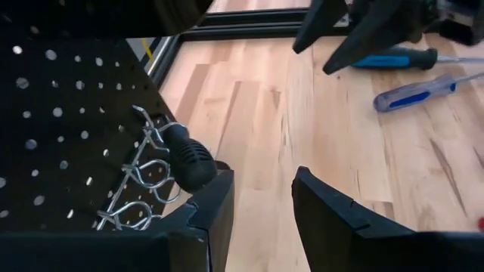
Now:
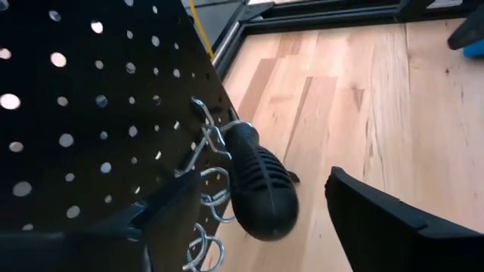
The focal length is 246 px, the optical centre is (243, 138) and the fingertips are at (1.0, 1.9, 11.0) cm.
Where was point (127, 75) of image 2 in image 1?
[76, 90]
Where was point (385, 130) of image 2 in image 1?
[295, 124]
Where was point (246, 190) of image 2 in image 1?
[182, 163]
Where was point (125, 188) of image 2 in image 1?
[79, 180]
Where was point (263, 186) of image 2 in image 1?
[194, 160]
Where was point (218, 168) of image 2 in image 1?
[158, 160]
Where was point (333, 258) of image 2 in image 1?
[257, 225]
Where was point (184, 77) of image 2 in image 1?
[125, 89]
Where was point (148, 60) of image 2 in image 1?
[94, 77]
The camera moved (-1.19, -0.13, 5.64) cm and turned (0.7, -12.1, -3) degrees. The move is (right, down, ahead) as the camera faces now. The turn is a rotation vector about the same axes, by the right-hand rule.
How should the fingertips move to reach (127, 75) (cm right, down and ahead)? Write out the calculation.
In image 1: (76, 90)
Lens distortion: small, but the shift is too small to rely on once the turn is undone
Estimated depth ≈ 13.7 cm
Right of the camera ≈ -6.6 cm
Down from the camera ≈ -3.6 cm
From the fingertips = (right, down, depth) - fingertips = (-6.6, -3.6, 13.7) - (1.0, 1.9, 11.0) = (-7.6, -5.5, 2.7) cm
Is that point where the fingertips would close? no
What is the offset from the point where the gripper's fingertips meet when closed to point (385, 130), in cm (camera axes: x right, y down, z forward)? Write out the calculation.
In image 1: (295, 124)
Lens distortion: small
Corrected for the turn = (295, 124) rotated by (-0.7, 12.1, 3) degrees = (353, 130)
Parallax in x = 353 - 385 = -32 px
Pixels from centre = 353 - 243 = 110 px
Depth = (focal length * move right - pixels from centre * move ahead) / parallax = (246 * (-1.19) - 110 * 5.64) / (-32) = (-292.74 - 620.4) / (-32) = -913.14 / (-32) = 28.5 cm
Right of the camera ≈ 16.6 cm
Down from the camera ≈ -1.0 cm
From the fingertips = (right, down, depth) - fingertips = (16.6, -1.0, 28.5) - (1.0, 1.9, 11.0) = (15.6, -2.9, 17.5) cm
Is that point where the fingertips would close? no
